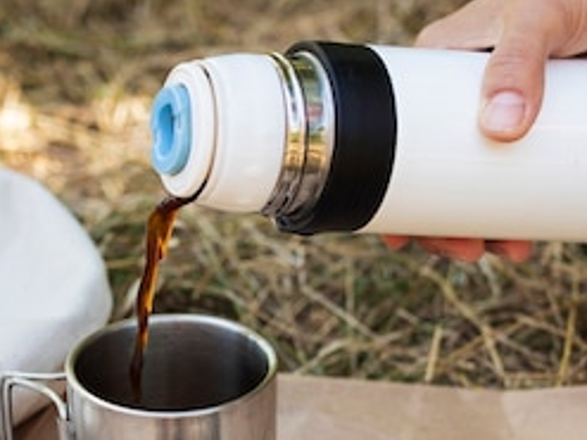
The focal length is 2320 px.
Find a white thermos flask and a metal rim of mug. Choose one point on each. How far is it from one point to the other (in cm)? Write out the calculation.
White thermos flask: at (438, 148), depth ≈ 86.9 cm
Metal rim of mug: at (169, 322), depth ≈ 91.6 cm
Difference across the image ≈ 11.8 cm
Depth difference = 91.6 - 86.9 = 4.7 cm
Straight-line distance = √(difference across the image² + depth difference²) = √(11.8² + 4.7²) = 12.7 cm
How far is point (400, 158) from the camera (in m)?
0.865
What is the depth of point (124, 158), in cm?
122.1
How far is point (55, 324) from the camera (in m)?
0.983
